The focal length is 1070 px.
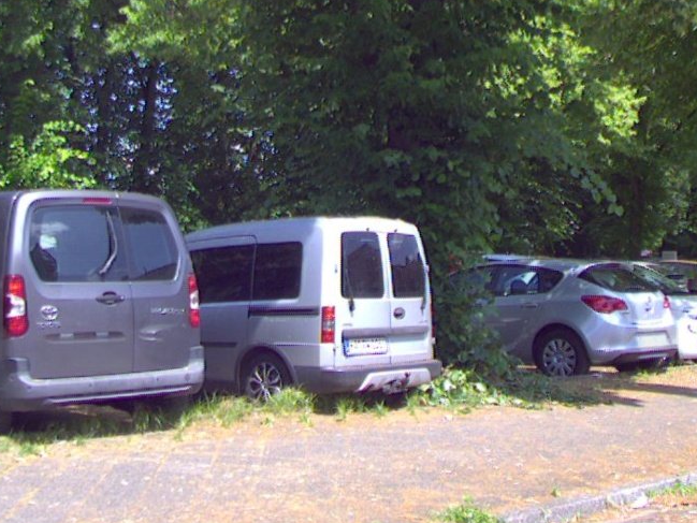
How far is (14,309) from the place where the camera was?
6991mm

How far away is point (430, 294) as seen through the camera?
390 inches

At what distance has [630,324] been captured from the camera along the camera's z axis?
498 inches

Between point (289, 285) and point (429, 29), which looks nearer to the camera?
point (289, 285)

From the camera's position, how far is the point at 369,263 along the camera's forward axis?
10287 millimetres

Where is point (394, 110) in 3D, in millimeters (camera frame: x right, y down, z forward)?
(463, -1532, 11372)

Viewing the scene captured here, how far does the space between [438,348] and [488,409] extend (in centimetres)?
165

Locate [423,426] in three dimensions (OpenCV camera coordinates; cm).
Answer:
(57, 125, 855)

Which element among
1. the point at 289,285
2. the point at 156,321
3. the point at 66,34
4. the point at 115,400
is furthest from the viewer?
the point at 66,34

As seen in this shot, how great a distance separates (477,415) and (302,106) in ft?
11.9

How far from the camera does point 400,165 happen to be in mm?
11448

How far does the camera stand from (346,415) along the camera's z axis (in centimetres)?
880

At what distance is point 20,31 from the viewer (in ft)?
65.4

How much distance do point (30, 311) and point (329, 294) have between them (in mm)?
3064

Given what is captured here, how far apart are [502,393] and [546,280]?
323 cm

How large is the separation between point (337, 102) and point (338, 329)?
266 centimetres

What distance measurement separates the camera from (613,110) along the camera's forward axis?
3023 cm

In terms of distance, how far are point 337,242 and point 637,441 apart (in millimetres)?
2781

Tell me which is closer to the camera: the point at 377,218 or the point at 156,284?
the point at 156,284

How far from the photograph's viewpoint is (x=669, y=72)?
20559 mm

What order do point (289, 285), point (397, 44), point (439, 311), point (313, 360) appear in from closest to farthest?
point (313, 360) → point (289, 285) → point (397, 44) → point (439, 311)

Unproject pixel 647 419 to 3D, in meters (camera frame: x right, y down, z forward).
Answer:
(2.57, 1.33, 9.74)

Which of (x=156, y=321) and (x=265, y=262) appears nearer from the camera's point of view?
(x=156, y=321)
